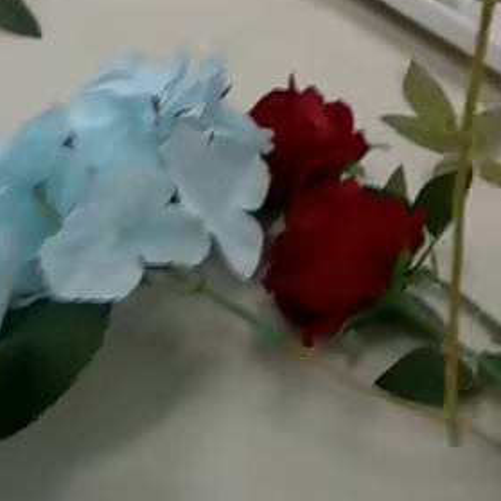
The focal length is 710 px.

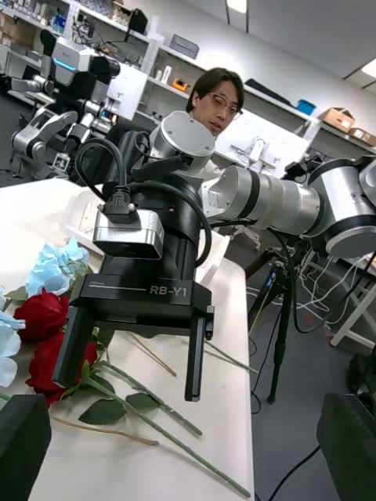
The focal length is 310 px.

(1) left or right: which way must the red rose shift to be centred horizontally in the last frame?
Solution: right
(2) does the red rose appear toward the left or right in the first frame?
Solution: right
